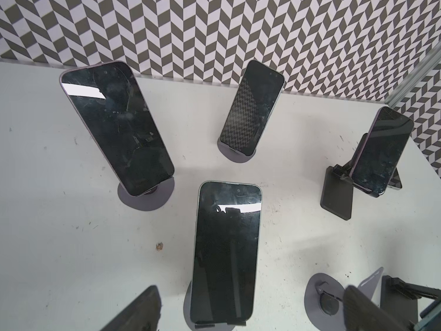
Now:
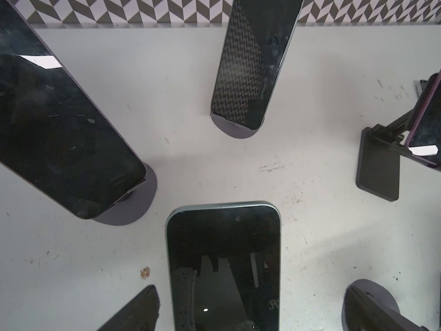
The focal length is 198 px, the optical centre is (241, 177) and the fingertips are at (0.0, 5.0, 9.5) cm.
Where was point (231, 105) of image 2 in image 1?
[234, 138]
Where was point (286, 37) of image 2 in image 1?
[273, 101]
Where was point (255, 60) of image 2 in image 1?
[253, 112]
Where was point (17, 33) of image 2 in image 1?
[129, 84]
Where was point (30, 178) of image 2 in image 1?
[111, 161]
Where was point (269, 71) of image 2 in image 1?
[261, 119]
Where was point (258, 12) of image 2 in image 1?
[257, 86]
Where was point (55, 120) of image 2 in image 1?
[133, 131]
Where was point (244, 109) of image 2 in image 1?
[242, 143]
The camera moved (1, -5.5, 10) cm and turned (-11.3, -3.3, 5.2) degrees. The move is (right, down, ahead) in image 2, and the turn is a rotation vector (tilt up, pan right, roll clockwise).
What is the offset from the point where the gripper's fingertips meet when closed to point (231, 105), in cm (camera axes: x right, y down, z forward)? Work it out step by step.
In image 1: (234, 138)
Lens distortion: small
Without the rotation = (234, 138) rotated by (11.3, 3.3, -5.2) degrees = (240, 96)
Parallax in x = 240 - 231 = 9 px, too small to triangulate
Estimated depth: about 27.1 cm
Right of the camera: about -1.4 cm
Down from the camera: about -9.3 cm
Offset = (right, down, depth) - fingertips = (-1.4, -9.3, 27.1) - (0.0, 5.0, 9.5) = (-1.4, -14.3, 17.6) cm
Would closing now pinch that exact spot? no
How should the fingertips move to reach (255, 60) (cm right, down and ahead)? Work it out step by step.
In image 1: (253, 112)
Lens distortion: small
Without the rotation = (253, 112) rotated by (11.3, 3.3, -5.2) degrees = (258, 63)
Parallax in x = 258 - 255 = 3 px, too small to triangulate
Estimated depth: about 24.0 cm
Right of the camera: about 1.7 cm
Down from the camera: about -13.3 cm
Offset = (right, down, depth) - fingertips = (1.7, -13.3, 24.0) - (0.0, 5.0, 9.5) = (1.7, -18.3, 14.5) cm
Would closing now pinch that exact spot? no
